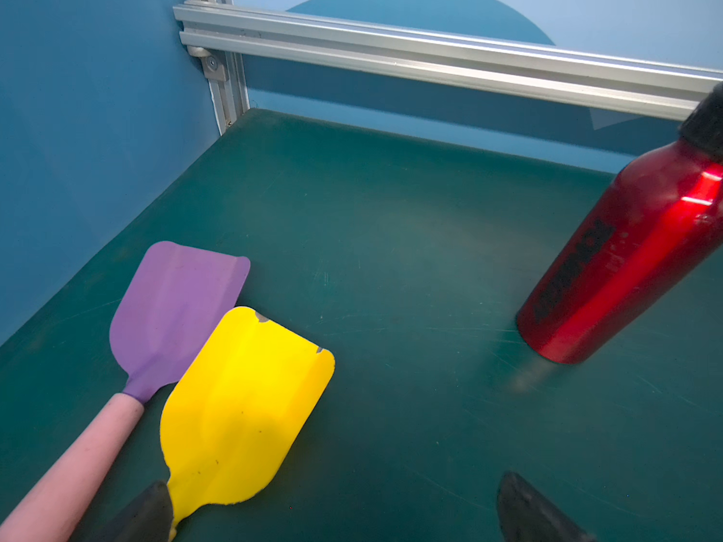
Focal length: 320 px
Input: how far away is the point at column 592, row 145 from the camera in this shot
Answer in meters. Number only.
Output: 0.382
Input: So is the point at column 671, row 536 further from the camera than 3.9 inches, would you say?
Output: yes
